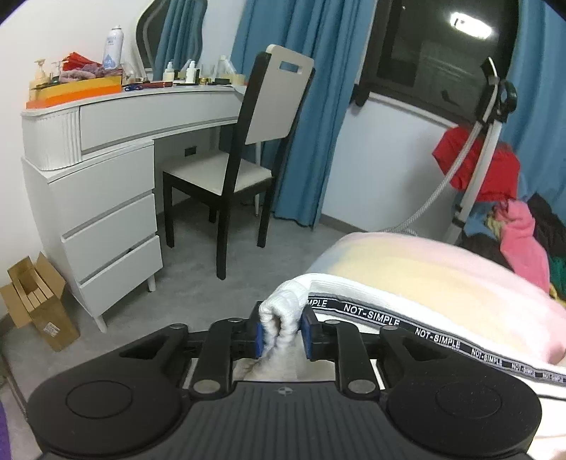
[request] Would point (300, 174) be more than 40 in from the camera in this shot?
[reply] Yes
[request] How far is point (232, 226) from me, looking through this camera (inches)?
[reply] Approximately 58.9 in
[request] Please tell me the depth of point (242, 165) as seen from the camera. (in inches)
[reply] Approximately 47.2 in
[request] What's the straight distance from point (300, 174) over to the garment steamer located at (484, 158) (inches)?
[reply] Approximately 40.2 in
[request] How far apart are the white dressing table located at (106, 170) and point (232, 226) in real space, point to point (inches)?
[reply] Approximately 37.1 in
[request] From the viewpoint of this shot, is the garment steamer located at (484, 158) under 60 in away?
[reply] Yes
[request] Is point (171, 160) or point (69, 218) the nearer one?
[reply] Point (69, 218)
